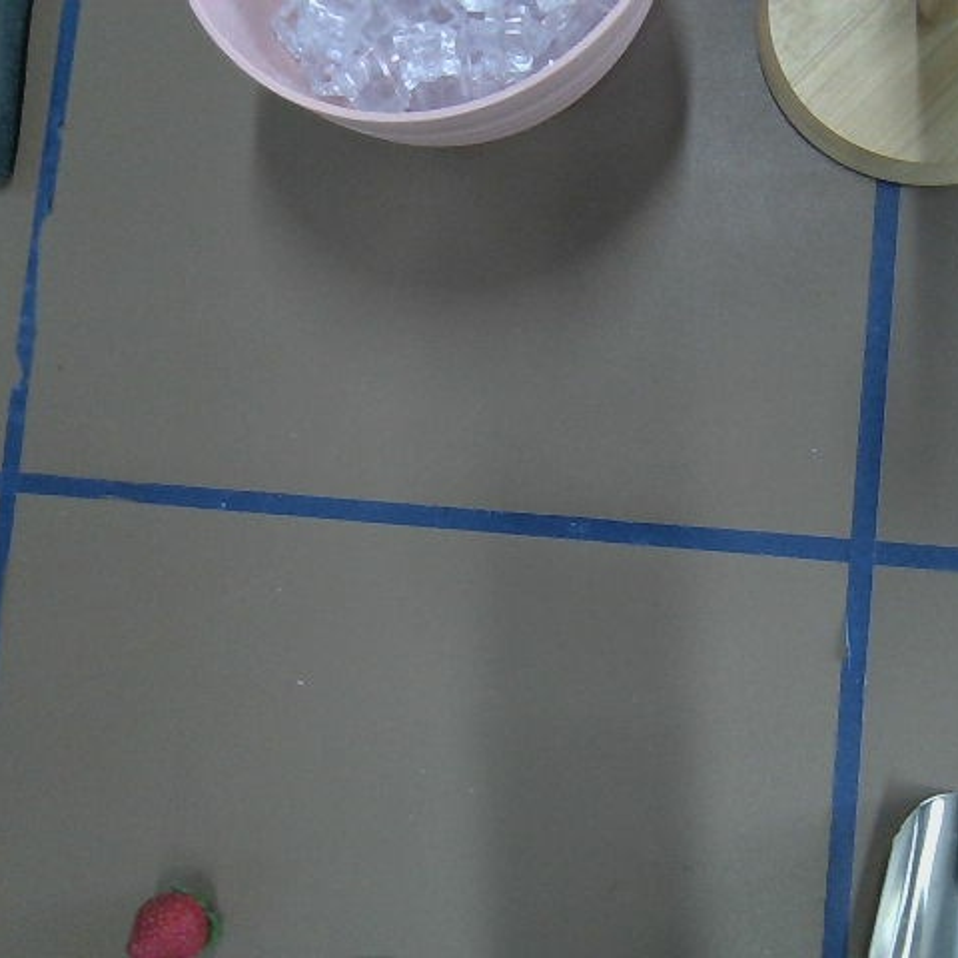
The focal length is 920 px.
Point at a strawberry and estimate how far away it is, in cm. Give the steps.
Pixel: (176, 923)
Opposite edges: (134, 923), (218, 923)
Span in pixels = 218 - 134 = 84 px
True span ~ 3.5 cm
Depth = focal length * true span / span in pixels = 920 * 3.5 / 84 = 38.3 cm
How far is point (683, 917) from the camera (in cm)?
38.7
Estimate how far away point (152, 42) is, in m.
0.450
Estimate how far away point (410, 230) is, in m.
0.425
